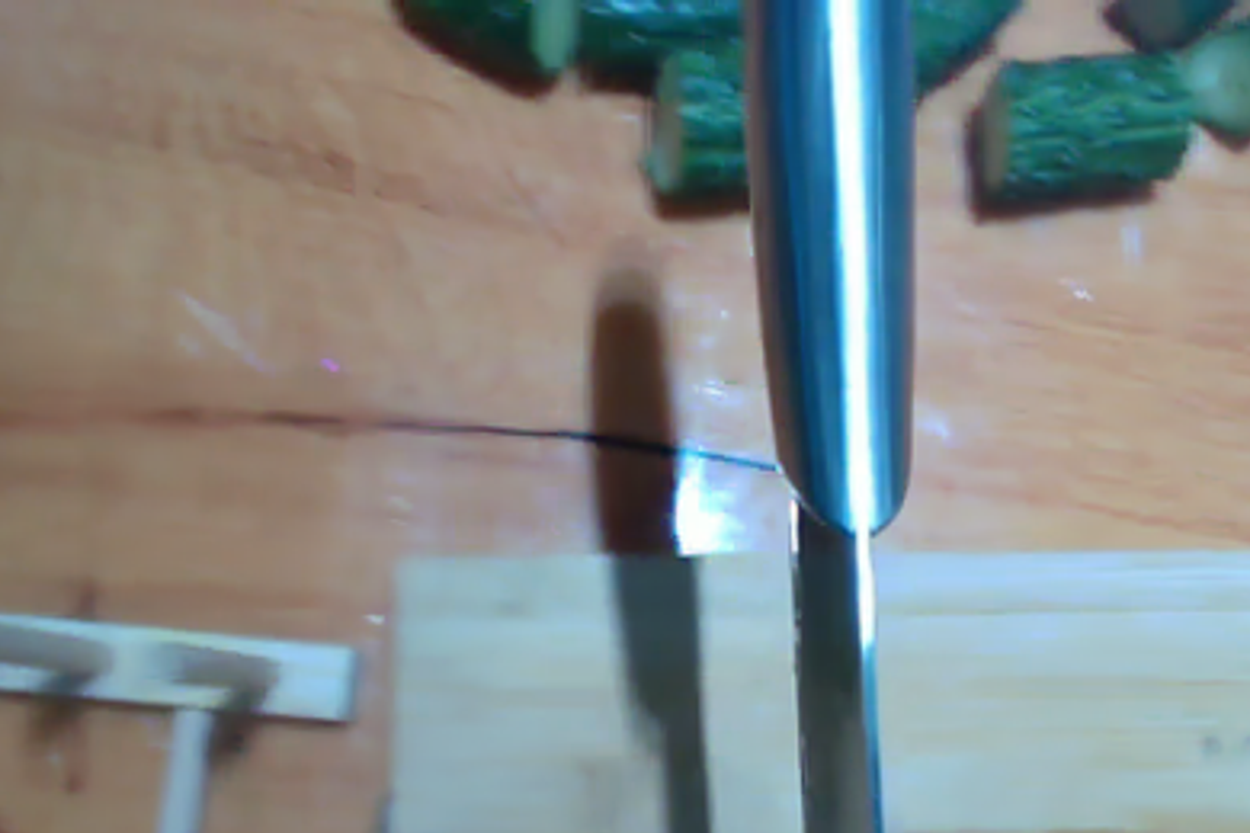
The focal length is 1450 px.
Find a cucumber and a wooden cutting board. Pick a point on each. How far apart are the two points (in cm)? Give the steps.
Cucumber: at (1084, 113), depth ≈ 38.3 cm
Wooden cutting board: at (1213, 735), depth ≈ 37.8 cm
Difference across the image ≈ 16.6 cm
Depth difference = 38.3 − 37.8 = 0.5 cm
Distance = √(difference across the image² + depth difference²) = √(16.6² + 0.5²) = 16.6 cm
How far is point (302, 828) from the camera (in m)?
0.39
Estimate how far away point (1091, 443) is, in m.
0.41
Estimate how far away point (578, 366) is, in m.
0.41
